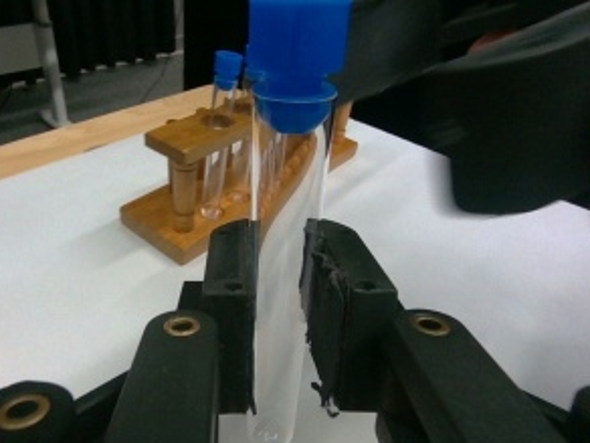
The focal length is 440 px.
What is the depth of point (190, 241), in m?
0.30
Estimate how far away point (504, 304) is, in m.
0.30
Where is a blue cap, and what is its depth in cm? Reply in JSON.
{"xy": [300, 27], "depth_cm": 5.6}
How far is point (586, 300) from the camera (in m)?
0.31
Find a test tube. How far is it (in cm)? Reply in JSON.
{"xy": [227, 59], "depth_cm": 26.2}
